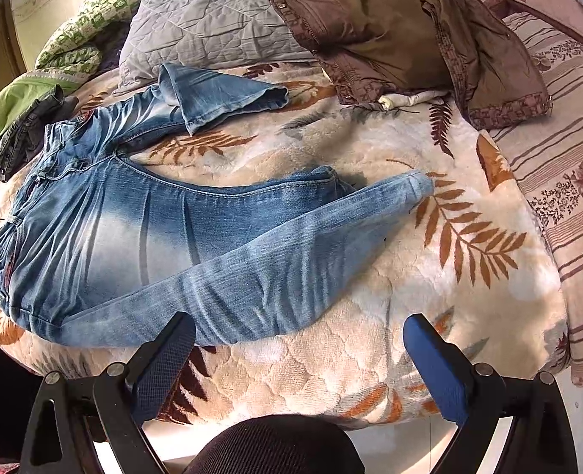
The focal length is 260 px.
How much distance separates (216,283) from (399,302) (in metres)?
0.14

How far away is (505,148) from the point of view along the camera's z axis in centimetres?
31.5

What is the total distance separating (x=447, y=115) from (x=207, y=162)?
42.0 cm

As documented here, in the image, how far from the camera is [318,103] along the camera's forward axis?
364 mm

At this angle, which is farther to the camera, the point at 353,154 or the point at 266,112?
the point at 266,112

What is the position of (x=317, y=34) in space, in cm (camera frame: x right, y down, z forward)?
(3.7, -30.9, 30.7)

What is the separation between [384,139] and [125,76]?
1.877 ft

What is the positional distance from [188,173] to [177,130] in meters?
0.10

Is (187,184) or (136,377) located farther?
(187,184)

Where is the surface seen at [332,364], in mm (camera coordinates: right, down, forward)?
(30, 94, 175)

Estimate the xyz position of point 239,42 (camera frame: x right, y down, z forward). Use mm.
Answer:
(-104, -378, 397)

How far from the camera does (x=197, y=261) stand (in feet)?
0.67

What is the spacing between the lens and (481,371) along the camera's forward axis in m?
0.06

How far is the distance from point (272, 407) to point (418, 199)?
0.19 metres

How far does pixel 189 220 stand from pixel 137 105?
323 mm

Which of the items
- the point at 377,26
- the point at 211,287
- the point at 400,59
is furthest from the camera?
the point at 400,59

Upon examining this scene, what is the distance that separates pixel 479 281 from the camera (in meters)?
0.20

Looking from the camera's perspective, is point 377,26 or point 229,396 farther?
point 377,26

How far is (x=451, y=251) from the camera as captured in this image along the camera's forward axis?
22.0 centimetres

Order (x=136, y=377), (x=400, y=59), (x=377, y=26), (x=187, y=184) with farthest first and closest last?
(x=400, y=59) → (x=377, y=26) → (x=187, y=184) → (x=136, y=377)

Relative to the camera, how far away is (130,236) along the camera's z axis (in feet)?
0.72

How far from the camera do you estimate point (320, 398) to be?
6.54 inches

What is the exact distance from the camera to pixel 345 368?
0.568ft
